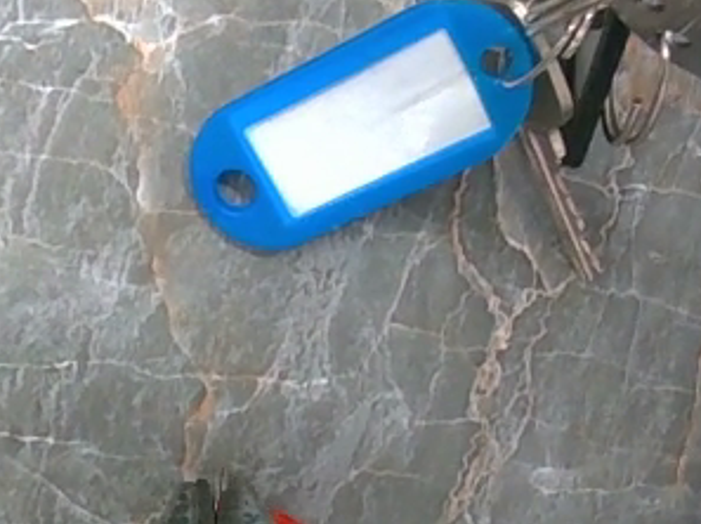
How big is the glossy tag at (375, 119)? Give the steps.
True size ≈ 5.0 cm
Edges: (202, 207), (529, 43)
Apparent size = √((529 − 202)² + (207 − 43)²) = 366 px
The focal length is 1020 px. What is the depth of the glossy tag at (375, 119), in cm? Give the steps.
Depth = focal length × true size / apparent size = 1020 × 5.0 / 366 = 13.9 cm
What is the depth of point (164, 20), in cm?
14.4
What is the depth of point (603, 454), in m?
0.17
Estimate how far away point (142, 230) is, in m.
0.15
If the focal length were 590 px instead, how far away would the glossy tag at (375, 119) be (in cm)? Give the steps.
Depth = focal length × true size / apparent size = 590 × 5.0 / 366 = 8.1 cm
